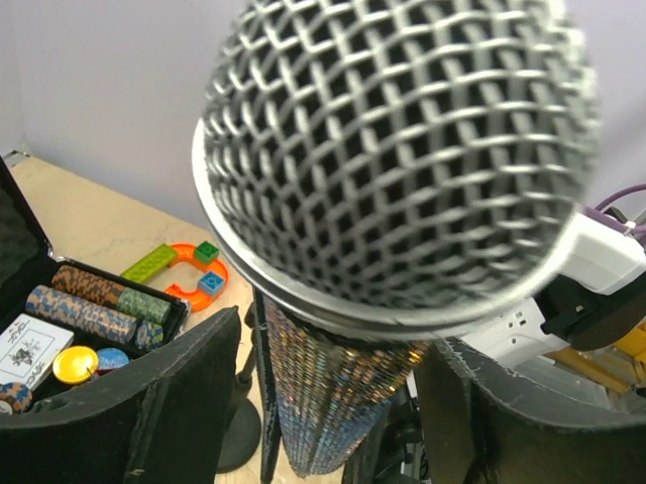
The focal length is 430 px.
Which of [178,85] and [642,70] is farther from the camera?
[178,85]

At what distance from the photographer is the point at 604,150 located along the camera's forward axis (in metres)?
0.609

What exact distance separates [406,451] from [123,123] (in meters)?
0.715

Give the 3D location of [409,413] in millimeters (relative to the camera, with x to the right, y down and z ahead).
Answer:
(134, 266, 659)

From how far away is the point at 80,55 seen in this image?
718 mm

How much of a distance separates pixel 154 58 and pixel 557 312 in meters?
0.670

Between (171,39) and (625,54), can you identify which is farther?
(171,39)

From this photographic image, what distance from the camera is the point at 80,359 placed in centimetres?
57.1

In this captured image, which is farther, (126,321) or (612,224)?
(126,321)

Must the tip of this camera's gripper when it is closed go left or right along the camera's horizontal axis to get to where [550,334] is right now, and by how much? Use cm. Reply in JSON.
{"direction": "right", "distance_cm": 23.9}

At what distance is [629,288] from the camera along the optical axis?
0.382 m

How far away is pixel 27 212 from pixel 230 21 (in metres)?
0.386

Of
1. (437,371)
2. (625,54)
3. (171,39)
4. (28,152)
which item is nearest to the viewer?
(437,371)

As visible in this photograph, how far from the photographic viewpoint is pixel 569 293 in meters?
0.419

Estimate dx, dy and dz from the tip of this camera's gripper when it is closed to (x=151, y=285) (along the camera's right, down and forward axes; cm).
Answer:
(-27.4, 4.5, 56.2)

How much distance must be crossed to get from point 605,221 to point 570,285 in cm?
7.4

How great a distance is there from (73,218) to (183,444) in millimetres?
782

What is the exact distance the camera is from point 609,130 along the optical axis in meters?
0.591

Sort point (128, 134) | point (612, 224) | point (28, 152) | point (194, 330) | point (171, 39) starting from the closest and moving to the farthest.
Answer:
point (194, 330), point (612, 224), point (171, 39), point (128, 134), point (28, 152)

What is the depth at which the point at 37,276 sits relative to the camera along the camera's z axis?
0.624 metres

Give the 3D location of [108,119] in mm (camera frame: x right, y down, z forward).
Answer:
(-374, -215, 779)

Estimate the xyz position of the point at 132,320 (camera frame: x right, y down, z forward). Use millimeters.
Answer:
(-263, 109, 615)

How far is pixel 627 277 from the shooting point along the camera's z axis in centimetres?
37.4

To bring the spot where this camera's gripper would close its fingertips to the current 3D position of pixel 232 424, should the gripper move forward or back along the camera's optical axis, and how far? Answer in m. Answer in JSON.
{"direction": "forward", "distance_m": 0.442}

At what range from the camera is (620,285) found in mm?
381

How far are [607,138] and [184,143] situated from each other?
2.212 feet

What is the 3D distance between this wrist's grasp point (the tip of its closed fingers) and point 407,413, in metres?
0.578
